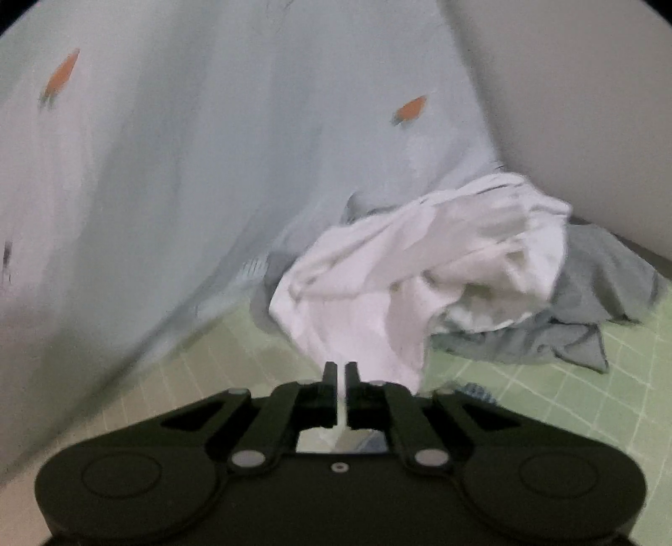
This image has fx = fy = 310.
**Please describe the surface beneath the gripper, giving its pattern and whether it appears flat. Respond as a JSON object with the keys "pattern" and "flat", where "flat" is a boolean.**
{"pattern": "grid lines", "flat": true}

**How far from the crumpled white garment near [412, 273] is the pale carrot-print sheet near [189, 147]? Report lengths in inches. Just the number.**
10.3

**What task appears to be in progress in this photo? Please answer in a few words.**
Picking up crumpled fabric items

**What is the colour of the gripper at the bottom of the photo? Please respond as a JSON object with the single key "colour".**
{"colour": "black"}

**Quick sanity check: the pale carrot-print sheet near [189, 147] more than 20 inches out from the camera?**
nope

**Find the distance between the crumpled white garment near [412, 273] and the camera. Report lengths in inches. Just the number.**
10.0

